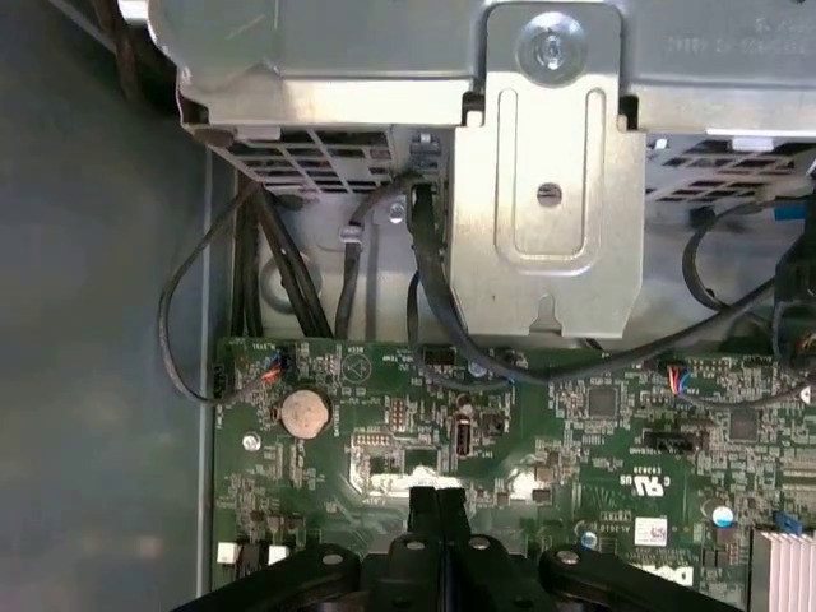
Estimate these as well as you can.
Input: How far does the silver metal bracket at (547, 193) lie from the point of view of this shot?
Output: 12.7 cm
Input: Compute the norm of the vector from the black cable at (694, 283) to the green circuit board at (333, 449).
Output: 15.9 cm
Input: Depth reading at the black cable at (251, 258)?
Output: 22.7 cm
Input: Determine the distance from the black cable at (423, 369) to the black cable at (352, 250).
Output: 6.2 cm
